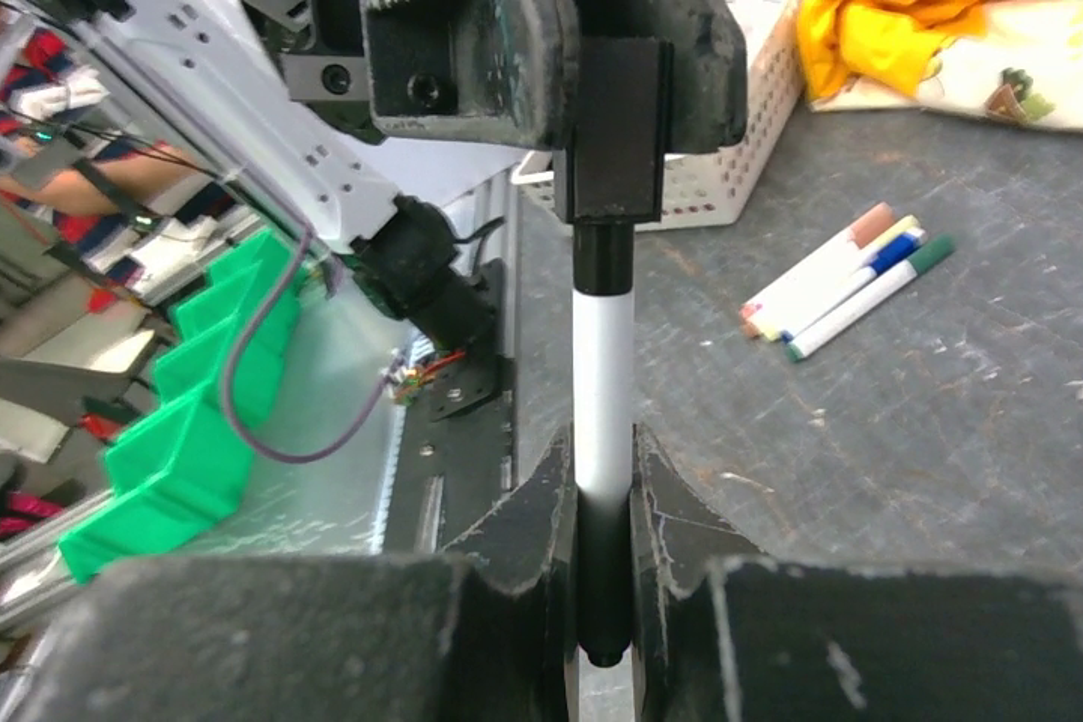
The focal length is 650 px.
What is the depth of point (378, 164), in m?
0.814
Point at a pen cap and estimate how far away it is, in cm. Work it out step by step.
Location: (939, 247)
Endpoints: (912, 267), (951, 238)
Size in pixels = √((951 - 912)² + (267 - 238)²) = 49 px
Actual size ≈ 3.0 cm
Distance from the camera = focal length × actual size / size in pixels = 650 × 3.0 / 49 = 39.8 cm
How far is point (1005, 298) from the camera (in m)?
0.361
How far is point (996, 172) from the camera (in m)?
0.421
